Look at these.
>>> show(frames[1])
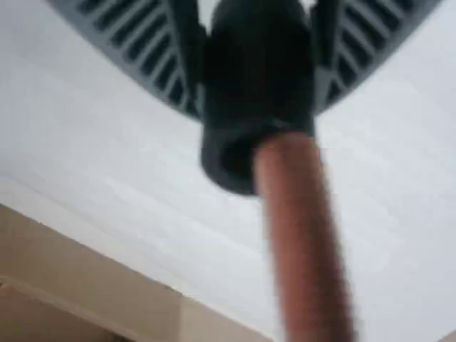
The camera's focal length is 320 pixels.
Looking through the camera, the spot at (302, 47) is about 3.2 in away.
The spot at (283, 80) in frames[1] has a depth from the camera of 3.0 in.
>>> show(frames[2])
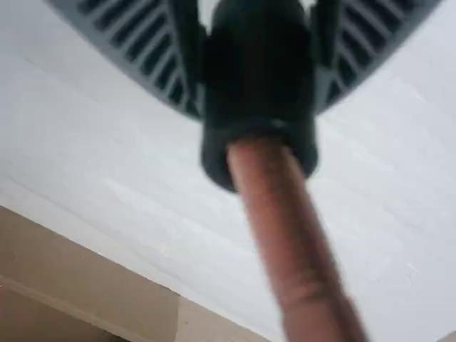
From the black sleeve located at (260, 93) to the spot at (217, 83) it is 0.5 in.
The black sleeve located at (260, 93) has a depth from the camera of 2.9 in.
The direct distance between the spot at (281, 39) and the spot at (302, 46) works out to 0.2 in.
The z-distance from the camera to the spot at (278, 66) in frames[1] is 3.0 in.
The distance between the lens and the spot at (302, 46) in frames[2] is 3.1 in.
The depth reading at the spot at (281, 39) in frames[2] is 3.1 in.
